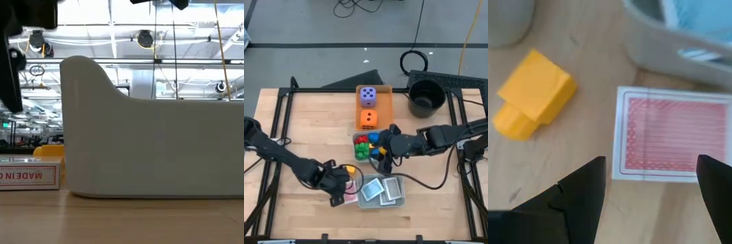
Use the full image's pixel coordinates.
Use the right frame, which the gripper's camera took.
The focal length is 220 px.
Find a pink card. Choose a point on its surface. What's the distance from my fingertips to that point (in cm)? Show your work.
Where the fingertips would meet: pixel (651, 162), depth ≈ 11.0 cm
Pink card: pixel (676, 133), depth ≈ 15.9 cm
Forward = object depth - fingertip depth = 15.9 - 11.0 = 4.9 cm
Right of the fingertips ≈ 2.3 cm
Down from the fingertips ≈ -1.3 cm
Distance = √(forward² + right² + down²) = √(4.9² + 2.3² + (-1.3)²) = 5.6 cm
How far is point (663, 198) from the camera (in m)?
0.173
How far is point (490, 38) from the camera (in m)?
0.148
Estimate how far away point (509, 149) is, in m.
0.165
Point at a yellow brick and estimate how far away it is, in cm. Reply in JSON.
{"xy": [534, 94], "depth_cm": 13.8}
